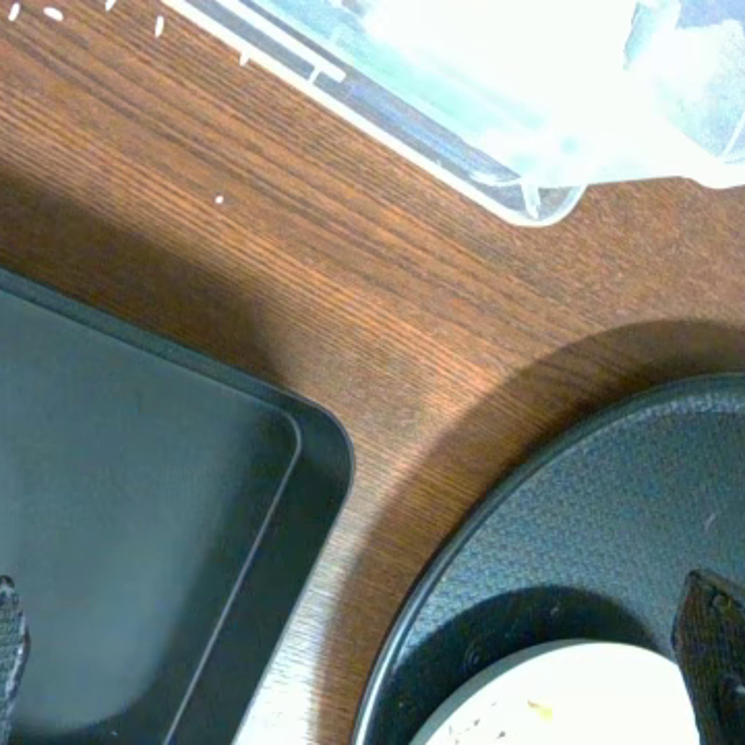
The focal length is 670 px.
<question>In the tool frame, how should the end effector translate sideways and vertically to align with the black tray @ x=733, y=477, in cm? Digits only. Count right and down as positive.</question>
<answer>19.0, 12.2</answer>
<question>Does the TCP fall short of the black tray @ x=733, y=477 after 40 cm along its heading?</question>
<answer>no</answer>
